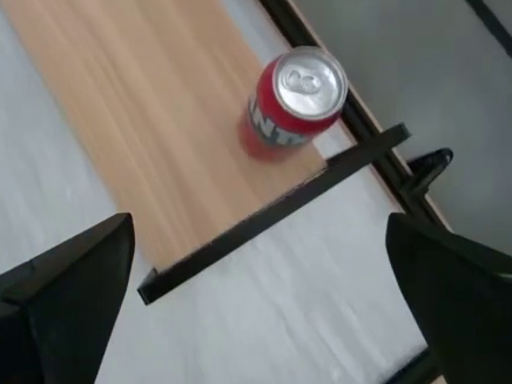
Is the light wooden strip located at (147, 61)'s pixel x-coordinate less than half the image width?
Yes
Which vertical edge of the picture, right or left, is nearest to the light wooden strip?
Left
